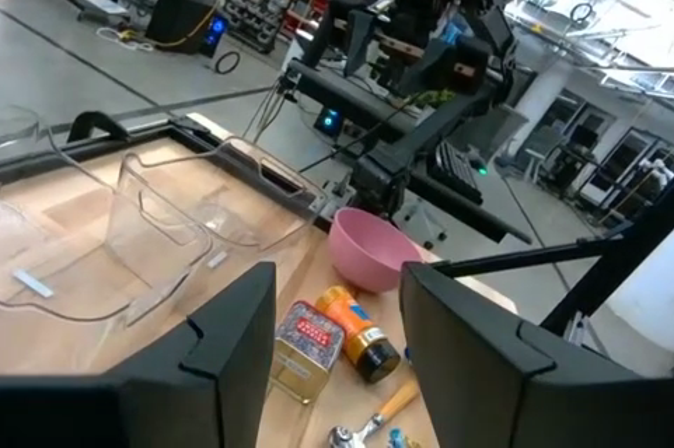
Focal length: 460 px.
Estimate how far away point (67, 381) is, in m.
0.035
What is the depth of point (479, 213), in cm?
115.8
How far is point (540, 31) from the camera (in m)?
4.856
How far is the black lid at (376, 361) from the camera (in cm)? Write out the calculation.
Actual size ≈ 4.6 cm
Edge pixels: (362, 376), (392, 346)
Size in pixels = √((392 - 362)² + (376 - 346)²) = 42 px
Distance = focal length · actual size / size in pixels = 460 · 4.6 / 42 = 50.4 cm
